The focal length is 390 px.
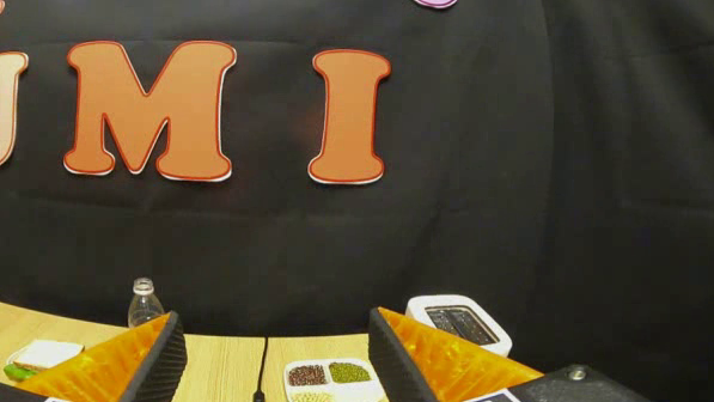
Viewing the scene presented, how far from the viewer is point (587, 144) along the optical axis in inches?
33.50

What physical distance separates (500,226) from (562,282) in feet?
0.888

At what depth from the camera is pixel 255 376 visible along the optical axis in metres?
0.588

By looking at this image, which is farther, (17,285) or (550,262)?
(550,262)

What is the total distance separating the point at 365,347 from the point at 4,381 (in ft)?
2.205

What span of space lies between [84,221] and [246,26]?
1.903 ft

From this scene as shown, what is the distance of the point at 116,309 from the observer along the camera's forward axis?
71.1 cm

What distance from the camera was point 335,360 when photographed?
2.083ft

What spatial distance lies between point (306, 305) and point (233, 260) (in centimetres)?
20.3

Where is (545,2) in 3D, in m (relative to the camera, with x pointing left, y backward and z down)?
(-0.599, -0.881, -0.605)

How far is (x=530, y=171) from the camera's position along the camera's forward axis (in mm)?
926

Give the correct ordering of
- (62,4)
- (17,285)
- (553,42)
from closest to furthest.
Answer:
(62,4) → (17,285) → (553,42)

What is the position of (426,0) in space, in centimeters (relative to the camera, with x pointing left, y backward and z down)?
(-18.6, -76.6, -50.7)

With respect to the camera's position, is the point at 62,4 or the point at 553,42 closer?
the point at 62,4

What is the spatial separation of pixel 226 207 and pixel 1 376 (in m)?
0.597

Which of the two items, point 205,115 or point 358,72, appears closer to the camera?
point 205,115

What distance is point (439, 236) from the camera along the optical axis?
878mm

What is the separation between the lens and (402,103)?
79.1 centimetres

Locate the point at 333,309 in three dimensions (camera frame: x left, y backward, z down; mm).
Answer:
(44, -843, 280)

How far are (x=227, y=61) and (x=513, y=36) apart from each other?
71.7 centimetres

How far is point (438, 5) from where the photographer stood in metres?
0.776

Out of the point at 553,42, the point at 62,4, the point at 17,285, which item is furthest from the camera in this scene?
the point at 553,42

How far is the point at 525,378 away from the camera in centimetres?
9.3
